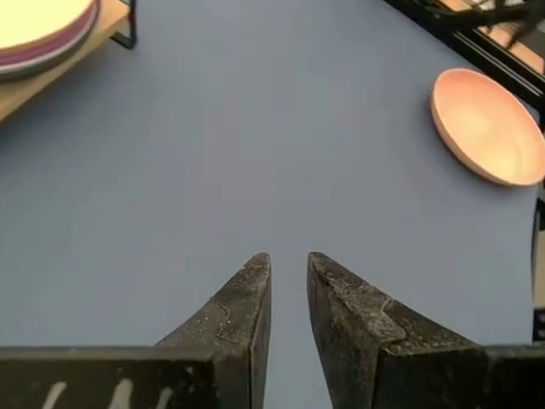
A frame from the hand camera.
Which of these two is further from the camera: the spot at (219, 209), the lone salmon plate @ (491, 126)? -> The lone salmon plate @ (491, 126)
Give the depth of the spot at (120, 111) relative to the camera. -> Around 0.347 meters
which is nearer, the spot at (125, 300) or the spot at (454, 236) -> The spot at (125, 300)
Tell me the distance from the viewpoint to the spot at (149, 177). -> Around 0.327 meters
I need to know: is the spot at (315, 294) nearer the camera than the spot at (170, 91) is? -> Yes
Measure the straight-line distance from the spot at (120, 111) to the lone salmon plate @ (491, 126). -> Around 0.511 meters
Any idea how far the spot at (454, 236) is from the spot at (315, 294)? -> Around 0.385 meters
